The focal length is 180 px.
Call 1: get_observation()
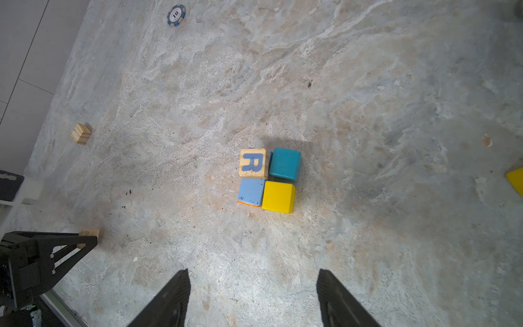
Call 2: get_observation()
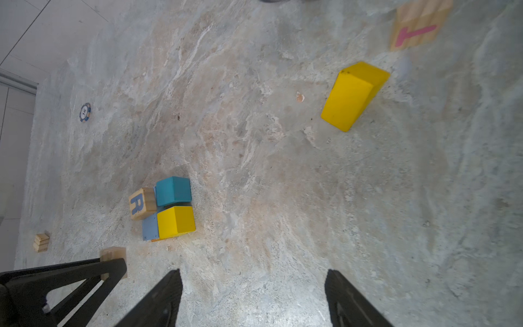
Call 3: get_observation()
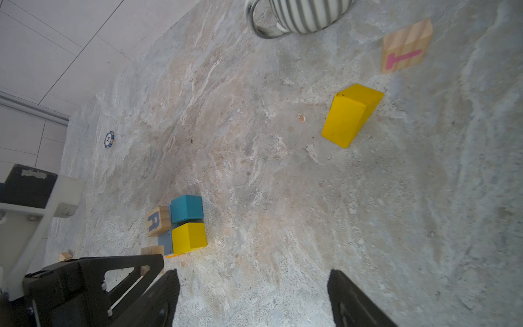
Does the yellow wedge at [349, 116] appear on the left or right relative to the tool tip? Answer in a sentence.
To bring the tool in line with the yellow wedge at [349, 116], nudge it right.
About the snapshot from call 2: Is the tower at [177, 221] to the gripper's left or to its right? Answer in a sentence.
In the photo, the tower at [177, 221] is found to the left of the gripper.
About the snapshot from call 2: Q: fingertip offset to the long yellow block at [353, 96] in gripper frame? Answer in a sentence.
Measured from the fingertips in the gripper frame, the long yellow block at [353, 96] lies 0.086 m right, 0.074 m up and 0.101 m forward.
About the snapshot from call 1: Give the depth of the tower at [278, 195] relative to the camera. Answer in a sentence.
The range from the camera to the tower at [278, 195] is 0.199 m.
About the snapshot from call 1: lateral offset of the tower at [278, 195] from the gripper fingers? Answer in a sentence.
Relative to the jaws, the side-to-side position of the tower at [278, 195] is 0.031 m right.
